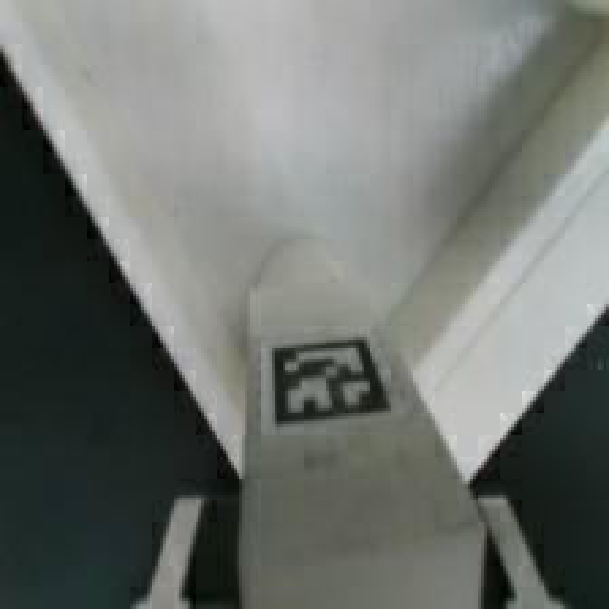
- Along the viewing direction, how far away is pixel (66, 42)?
- 11.5cm.
- Along the viewing direction, how far away is the tabletop at (300, 137)?
- 13.2cm.
- Along the viewing direction, how far away is pixel (539, 539)?
- 16.9cm.
- Along the viewing direction, how far away is pixel (297, 123)?
- 13.1cm.
- Along the viewing direction, how far away is pixel (577, 85)?
- 13.2cm.
- Along the viewing direction, how far away is pixel (458, 227)?
- 14.1cm.
- I want to know how far pixel (482, 278) is from the camera.
- 11.9cm.
- Camera distance of pixel (172, 281)?
- 11.5cm.
